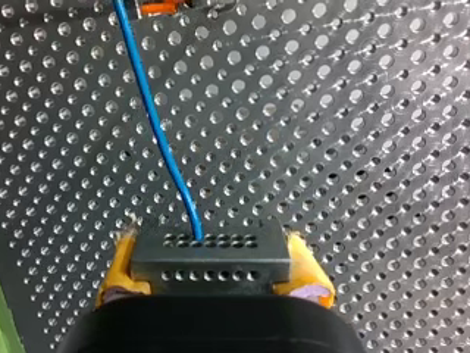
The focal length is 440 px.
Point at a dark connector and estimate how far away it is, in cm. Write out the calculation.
Pixel: (210, 249)
Edge pixels: (131, 256), (288, 258)
Span in the image = sqrt((288 - 131)^2 + (258 - 256)^2) = 157 px
True span: about 4.1 cm
Distance from the camera = focal length * true span / span in the image = 440 * 4.1 / 157 = 11.5 cm
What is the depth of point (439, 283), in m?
0.358
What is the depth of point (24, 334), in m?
0.457
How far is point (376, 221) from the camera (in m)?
0.346
